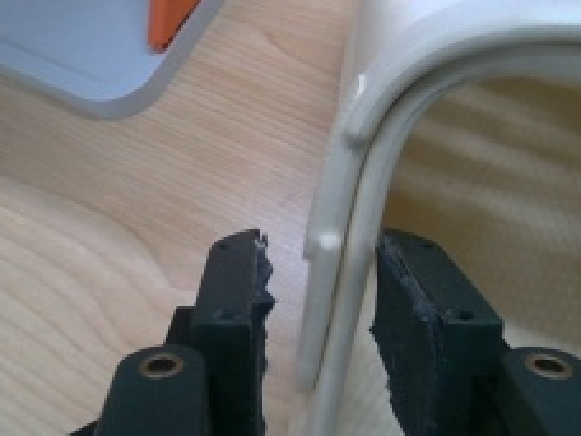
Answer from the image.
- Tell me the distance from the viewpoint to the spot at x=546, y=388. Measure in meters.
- 0.065 m
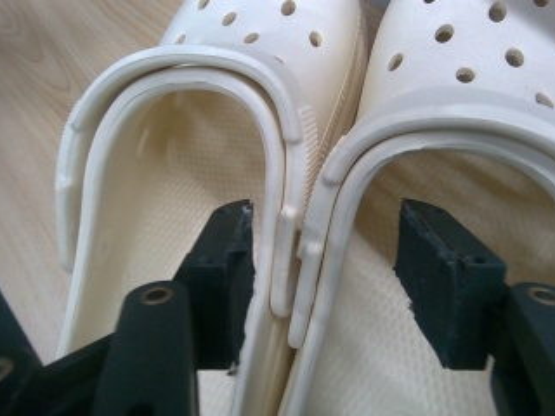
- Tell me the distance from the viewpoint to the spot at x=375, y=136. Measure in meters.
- 0.085 m
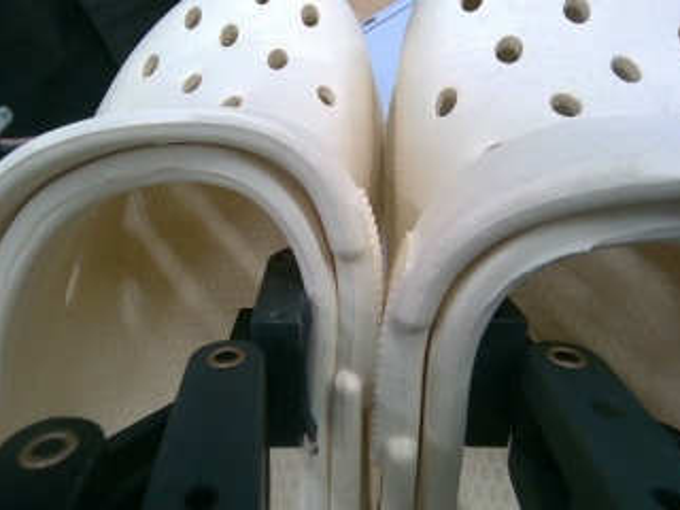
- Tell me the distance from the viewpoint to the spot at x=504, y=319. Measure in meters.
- 0.076 m
